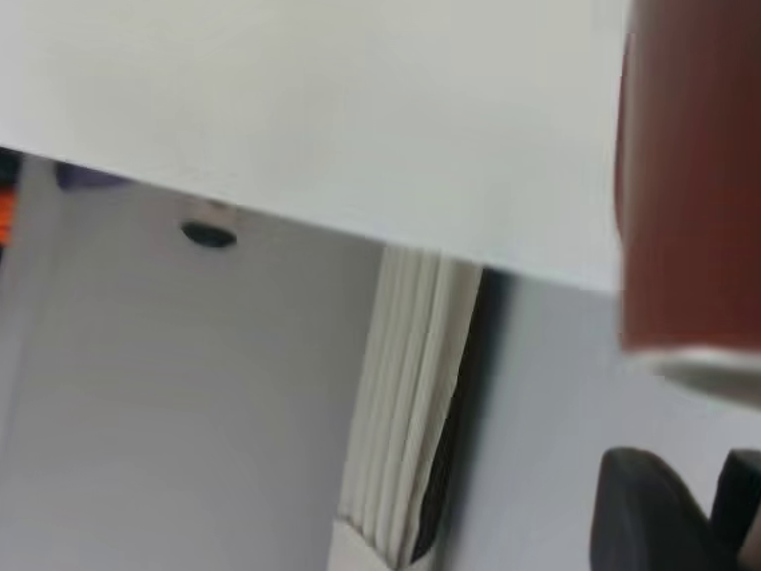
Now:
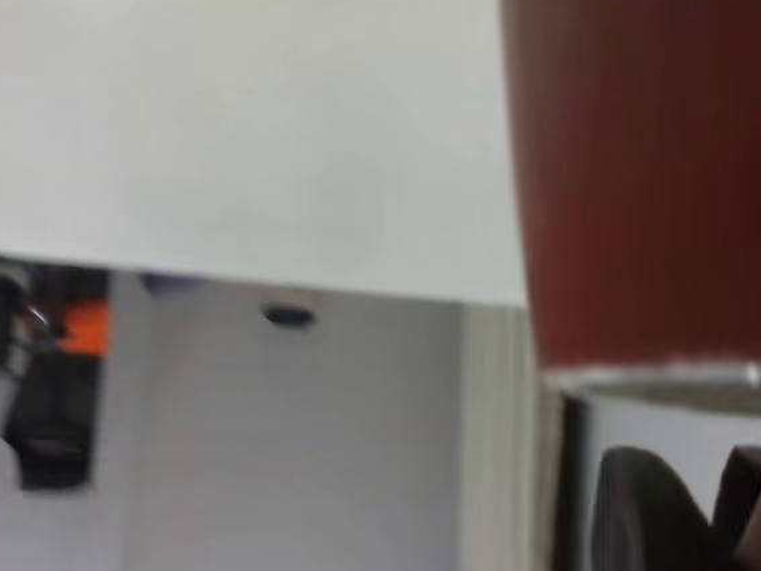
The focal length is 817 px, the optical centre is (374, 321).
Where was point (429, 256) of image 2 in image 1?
[365, 195]
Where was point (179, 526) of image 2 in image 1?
[64, 430]
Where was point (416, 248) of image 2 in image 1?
[353, 184]
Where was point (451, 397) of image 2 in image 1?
[359, 339]
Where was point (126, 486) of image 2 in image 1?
[12, 383]
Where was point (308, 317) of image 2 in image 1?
[228, 237]
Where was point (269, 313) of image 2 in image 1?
[187, 228]
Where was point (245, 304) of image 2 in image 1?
[162, 215]
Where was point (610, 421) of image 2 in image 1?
[508, 382]
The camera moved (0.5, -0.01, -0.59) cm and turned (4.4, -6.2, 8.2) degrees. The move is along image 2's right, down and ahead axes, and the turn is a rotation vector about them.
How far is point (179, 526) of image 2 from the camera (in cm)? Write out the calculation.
Same point in image 1: (64, 430)
Lens distortion: small
Corrected for the turn = (64, 430) rotated by (-4.4, 6.2, -8.2) degrees = (180, 526)
Parallax in x = 180 − 179 = 1 px, too small to triangulate
Estimated depth ≈ 112.1 cm
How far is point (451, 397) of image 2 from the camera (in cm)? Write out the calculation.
Same point in image 1: (359, 339)
Lens distortion: small
Corrected for the turn = (359, 339) rotated by (-4.4, 6.2, -8.2) degrees = (455, 398)
Parallax in x = 455 − 451 = 4 px, too small to triangulate
Estimated depth ≈ 114.9 cm
